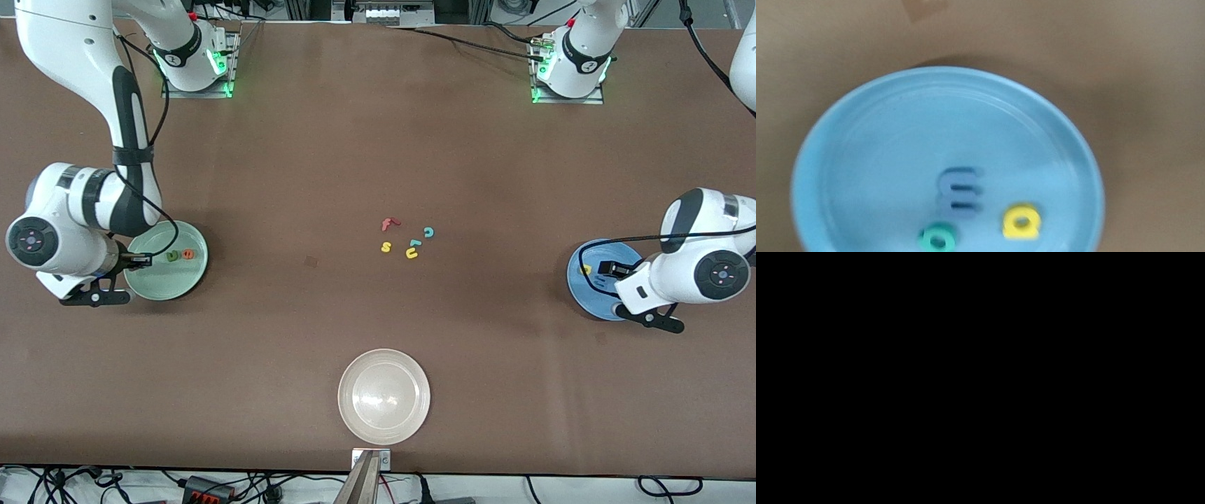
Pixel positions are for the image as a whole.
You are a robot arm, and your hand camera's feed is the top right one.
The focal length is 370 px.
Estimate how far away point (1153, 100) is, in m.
0.224
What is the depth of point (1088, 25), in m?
0.210
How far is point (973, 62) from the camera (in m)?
0.221
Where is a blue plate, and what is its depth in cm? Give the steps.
Location: (876, 156)
Edge pixels: (791, 200), (1104, 200)
Size in pixels = 1104 − 791 = 313 px
Real size ≈ 19.8 cm
Distance from the camera = focal length × real size / size in pixels = 370 × 19.8 / 313 = 23.4 cm
